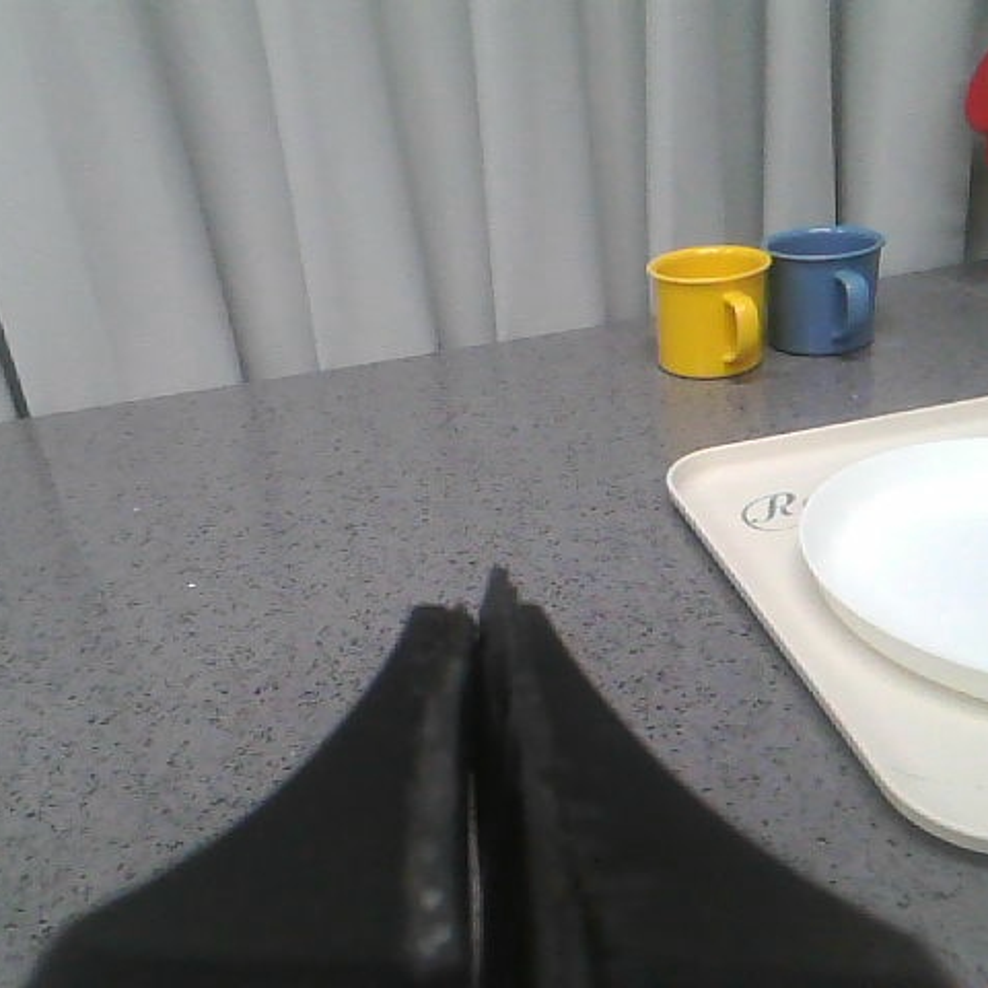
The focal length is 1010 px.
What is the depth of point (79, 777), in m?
0.375
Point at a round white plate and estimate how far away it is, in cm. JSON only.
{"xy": [976, 556], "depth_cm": 42.1}
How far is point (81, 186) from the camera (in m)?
0.674
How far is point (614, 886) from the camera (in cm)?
6.6
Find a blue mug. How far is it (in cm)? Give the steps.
Pixel: (824, 266)
Opposite edges: (769, 291), (876, 289)
Apparent span = √((876 - 769)² + (291 - 289)²) = 107 px
Physical span ≈ 6.4 cm
Distance from the camera = focal length · physical span / apparent span = 1010 · 6.4 / 107 = 60.4 cm
